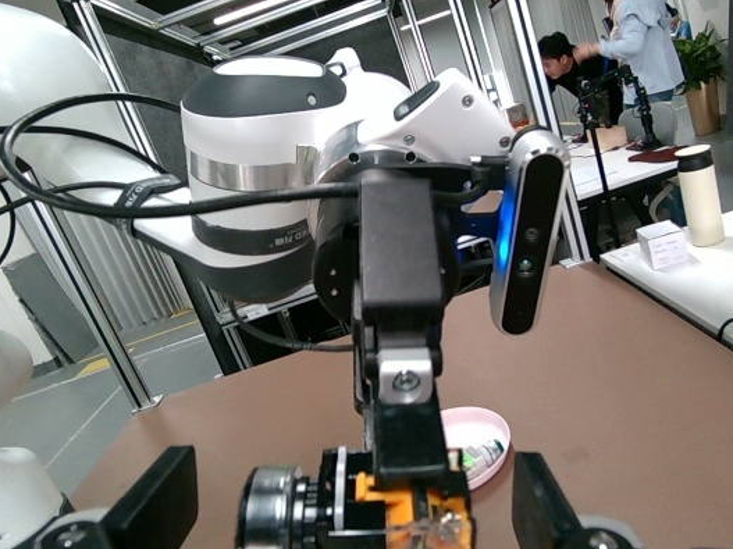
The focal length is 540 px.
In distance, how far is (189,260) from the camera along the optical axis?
0.404 m

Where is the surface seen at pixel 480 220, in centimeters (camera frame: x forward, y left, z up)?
(28.2, -6.1, 2.9)

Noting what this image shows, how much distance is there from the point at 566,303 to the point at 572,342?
0.557ft

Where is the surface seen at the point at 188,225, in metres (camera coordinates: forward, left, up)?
(0.397, 0.129, 0.035)

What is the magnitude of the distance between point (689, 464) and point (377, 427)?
573mm

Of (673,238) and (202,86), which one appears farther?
(673,238)

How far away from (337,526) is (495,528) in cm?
50.8

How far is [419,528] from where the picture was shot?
0.177m

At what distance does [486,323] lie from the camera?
3.752 feet

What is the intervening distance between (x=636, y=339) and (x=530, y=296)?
0.715 metres

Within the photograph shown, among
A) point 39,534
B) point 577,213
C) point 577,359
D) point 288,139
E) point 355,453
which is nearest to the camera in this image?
point 355,453

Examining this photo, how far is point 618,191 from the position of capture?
1.904m

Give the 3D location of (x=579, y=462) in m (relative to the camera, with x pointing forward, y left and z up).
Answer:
(0.670, -0.270, -0.239)

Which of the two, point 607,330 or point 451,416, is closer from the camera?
point 451,416

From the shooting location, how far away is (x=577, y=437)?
2.336 ft

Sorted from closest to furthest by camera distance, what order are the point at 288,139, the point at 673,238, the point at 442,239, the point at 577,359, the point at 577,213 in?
1. the point at 442,239
2. the point at 288,139
3. the point at 577,359
4. the point at 673,238
5. the point at 577,213

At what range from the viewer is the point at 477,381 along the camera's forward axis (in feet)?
3.071

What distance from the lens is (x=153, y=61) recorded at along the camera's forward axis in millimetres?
2258

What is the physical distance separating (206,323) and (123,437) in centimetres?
80.1

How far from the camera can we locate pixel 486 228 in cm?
28.5

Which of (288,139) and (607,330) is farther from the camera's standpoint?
(607,330)

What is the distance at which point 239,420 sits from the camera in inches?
44.13

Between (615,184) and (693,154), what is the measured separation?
87.7cm
